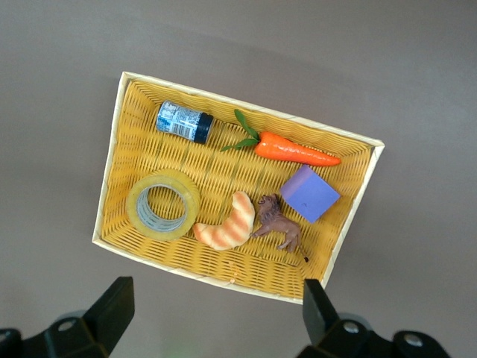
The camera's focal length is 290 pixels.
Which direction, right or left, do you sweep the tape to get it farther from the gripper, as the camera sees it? left
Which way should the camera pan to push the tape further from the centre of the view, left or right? right
